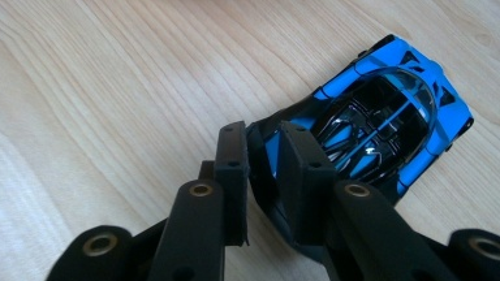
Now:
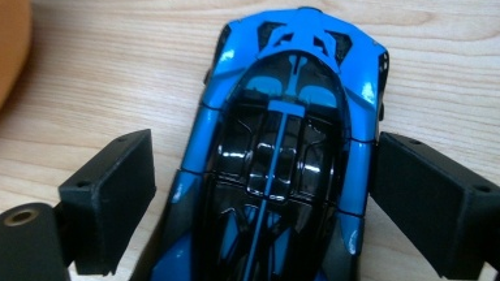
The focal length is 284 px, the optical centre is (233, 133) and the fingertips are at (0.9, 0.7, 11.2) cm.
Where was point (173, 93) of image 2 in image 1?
[323, 47]
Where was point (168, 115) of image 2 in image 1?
[313, 56]
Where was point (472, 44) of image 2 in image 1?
out of view
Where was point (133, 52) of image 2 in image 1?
[311, 6]
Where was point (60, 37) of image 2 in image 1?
out of view
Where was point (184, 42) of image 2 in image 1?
[345, 23]
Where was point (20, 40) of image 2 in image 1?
out of view
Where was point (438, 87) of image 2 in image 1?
[481, 164]
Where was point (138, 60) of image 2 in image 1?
[311, 12]
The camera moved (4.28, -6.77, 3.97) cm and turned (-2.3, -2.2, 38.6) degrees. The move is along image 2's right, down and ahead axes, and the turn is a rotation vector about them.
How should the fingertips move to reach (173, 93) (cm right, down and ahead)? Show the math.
Match in image 1: (323, 47)
Lens distortion: small
Corrected for the turn = (323, 47) rotated by (2.3, 2.2, -38.6) degrees = (257, -8)
Disparity in y = -8 - 93 = -101 px
Pixels from centre = -8 - 133 = -141 px
Depth = (focal length · move down - pixels from centre · move ahead) / disparity = (284 · (-6.77) - (-141) · 3.97) / (-101) = (-1922.68 - (-559.77)) / (-101) = -1362.91 / (-101) = 13.5 cm
Right of the camera = (x - centre x) · depth / focal length = (173 - 233) · 13.5 / 284 = -2.9 cm
Down from the camera = (y - centre y) · depth / focal length = (93 - 133) · 13.5 / 284 = -1.9 cm
Offset = (right, down, depth) - fingertips = (-2.9, -1.9, 13.5) - (0.9, 0.7, 11.2) = (-3.8, -2.6, 2.3) cm
Between the fingers? no
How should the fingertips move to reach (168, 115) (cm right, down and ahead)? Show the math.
Match in image 1: (313, 56)
Lens distortion: small
Corrected for the turn = (313, 56) rotated by (2.3, 2.2, -38.6) degrees = (254, 6)
Disparity in y = 6 - 115 = -109 px
Pixels from centre = 6 - 133 = -127 px
Depth = (focal length · move down - pixels from centre · move ahead) / disparity = (284 · (-6.77) - (-127) · 3.97) / (-109) = (-1922.68 - (-504.19)) / (-109) = -1418.49 / (-109) = 13.0 cm
Right of the camera = (x - centre x) · depth / focal length = (168 - 233) · 13.0 / 284 = -3.0 cm
Down from the camera = (y - centre y) · depth / focal length = (115 - 133) · 13.0 / 284 = -0.8 cm
Offset = (right, down, depth) - fingertips = (-3.0, -0.8, 13.0) - (0.9, 0.7, 11.2) = (-3.9, -1.5, 1.8) cm
Between the fingers? no
